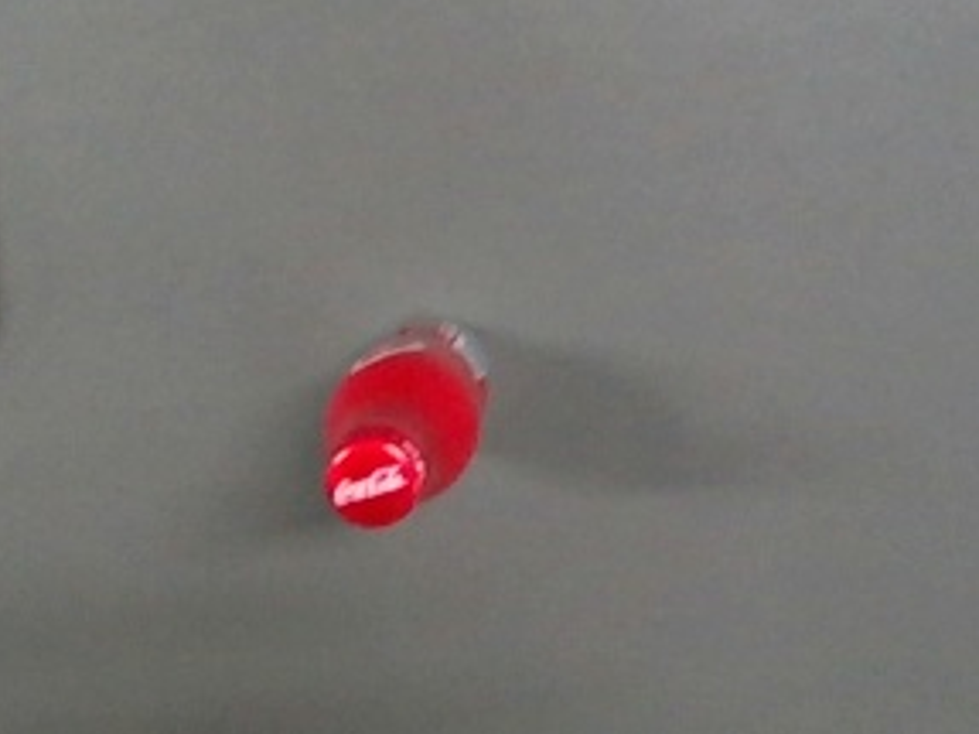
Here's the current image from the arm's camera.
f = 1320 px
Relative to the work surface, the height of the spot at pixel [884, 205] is 0.0 in.
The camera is 21.3 in above the work surface.
